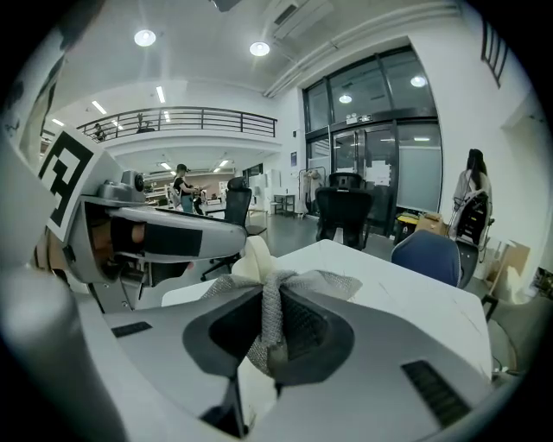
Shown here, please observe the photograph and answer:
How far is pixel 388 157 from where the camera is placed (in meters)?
1.987

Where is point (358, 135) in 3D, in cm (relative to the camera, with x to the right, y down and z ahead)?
(197.7, -204.8, 238.3)

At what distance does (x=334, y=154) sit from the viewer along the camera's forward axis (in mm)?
3017

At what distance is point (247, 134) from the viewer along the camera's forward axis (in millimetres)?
3528

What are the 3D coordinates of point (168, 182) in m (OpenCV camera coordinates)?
(-4.097, -1.612, 4.184)

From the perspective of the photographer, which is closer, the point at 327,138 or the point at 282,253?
the point at 282,253

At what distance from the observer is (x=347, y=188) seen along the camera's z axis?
0.948 meters

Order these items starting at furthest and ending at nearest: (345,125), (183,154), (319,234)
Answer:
(183,154) > (345,125) > (319,234)

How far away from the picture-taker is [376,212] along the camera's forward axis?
2.463 m

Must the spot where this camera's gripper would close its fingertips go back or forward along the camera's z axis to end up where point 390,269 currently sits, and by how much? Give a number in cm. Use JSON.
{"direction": "forward", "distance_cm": 24.4}

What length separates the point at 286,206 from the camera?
166.68 inches

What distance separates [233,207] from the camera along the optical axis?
4.979ft

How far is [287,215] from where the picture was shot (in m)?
4.389

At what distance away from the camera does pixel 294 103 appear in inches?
127.86

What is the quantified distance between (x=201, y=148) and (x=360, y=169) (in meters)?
4.286

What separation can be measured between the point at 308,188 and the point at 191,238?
12.286ft

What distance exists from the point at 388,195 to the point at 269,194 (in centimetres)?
361.5

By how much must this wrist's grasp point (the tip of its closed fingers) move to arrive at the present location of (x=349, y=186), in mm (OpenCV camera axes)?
(637, -364, 862)

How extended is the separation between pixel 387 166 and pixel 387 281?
2.988 meters

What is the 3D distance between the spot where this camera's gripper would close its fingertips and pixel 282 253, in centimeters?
207.2

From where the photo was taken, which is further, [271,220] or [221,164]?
[221,164]

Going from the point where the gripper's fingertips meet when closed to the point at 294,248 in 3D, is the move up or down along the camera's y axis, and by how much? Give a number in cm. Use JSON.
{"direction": "down", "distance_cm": 38.3}

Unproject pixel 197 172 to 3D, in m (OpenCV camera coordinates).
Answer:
(-3.134, -2.124, 4.735)

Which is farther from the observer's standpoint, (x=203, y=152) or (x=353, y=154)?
(x=203, y=152)

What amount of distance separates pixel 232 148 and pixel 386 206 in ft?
14.471

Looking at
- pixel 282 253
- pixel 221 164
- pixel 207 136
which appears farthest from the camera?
pixel 221 164

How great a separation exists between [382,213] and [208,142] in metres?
4.736
